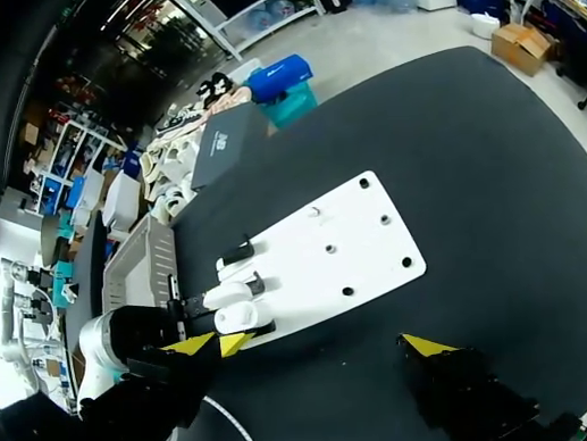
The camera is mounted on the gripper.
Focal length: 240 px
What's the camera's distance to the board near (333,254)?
12.1in
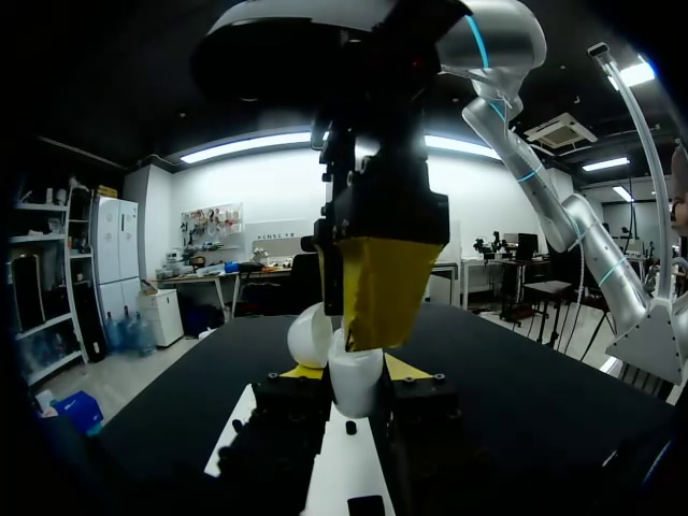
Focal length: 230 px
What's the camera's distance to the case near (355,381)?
3.3in
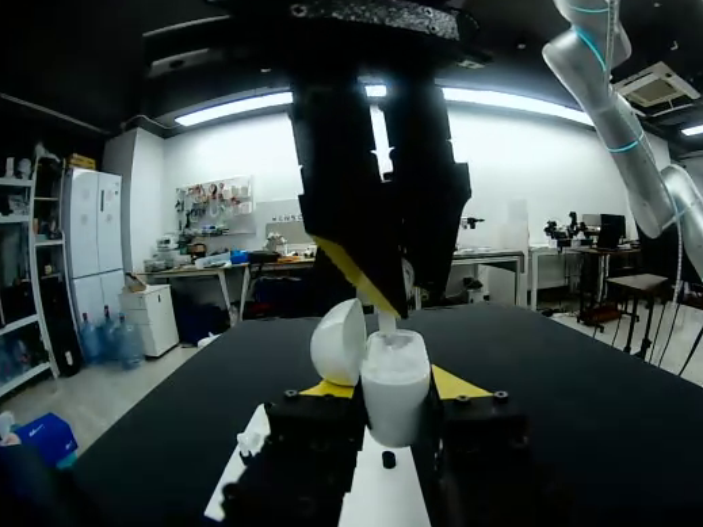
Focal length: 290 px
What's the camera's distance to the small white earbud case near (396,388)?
3.4in
